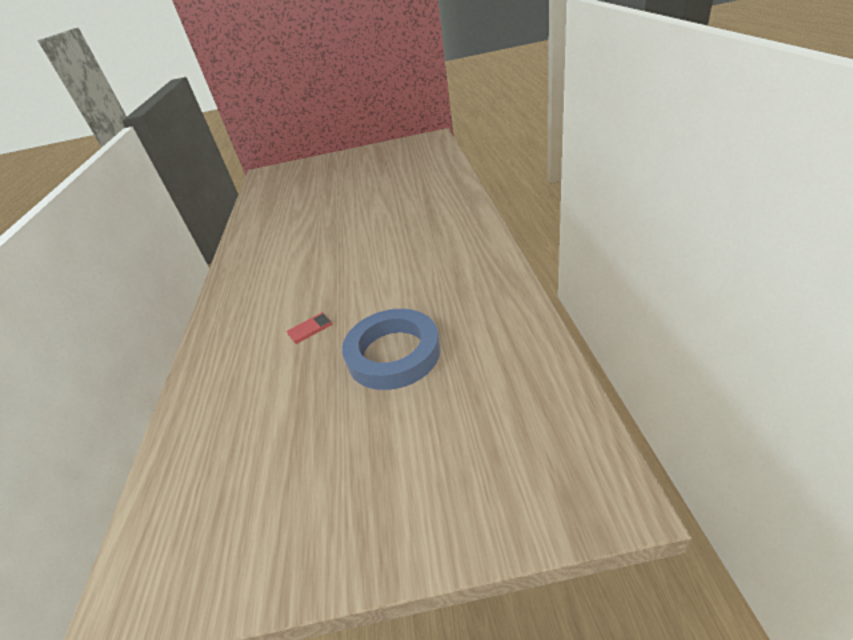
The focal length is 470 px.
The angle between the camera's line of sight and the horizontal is 40°.
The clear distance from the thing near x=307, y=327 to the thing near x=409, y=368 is 5.4 cm.
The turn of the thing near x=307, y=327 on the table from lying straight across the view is 35°.
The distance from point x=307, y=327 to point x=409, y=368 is 18.5 cm.
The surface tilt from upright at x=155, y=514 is 90°.
